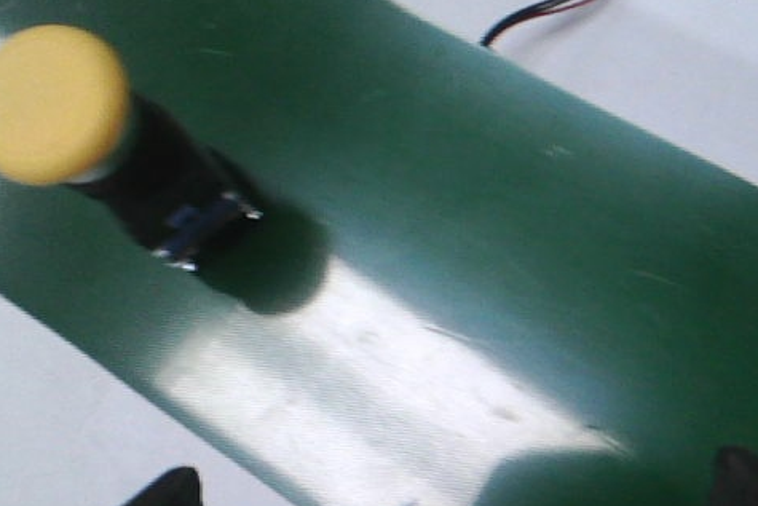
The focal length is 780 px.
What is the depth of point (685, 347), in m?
0.22
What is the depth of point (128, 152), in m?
0.17
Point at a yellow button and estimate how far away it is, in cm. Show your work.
Position in the image: (48, 102)
Edges: (14, 178), (87, 33)
Size in the image = √((87 − 14)² + (178 − 33)²) = 162 px
Actual size ≈ 3.2 cm
Depth = focal length × actual size ÷ size in the image = 780 × 3.2 ÷ 162 = 15.4 cm
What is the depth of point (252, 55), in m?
0.25
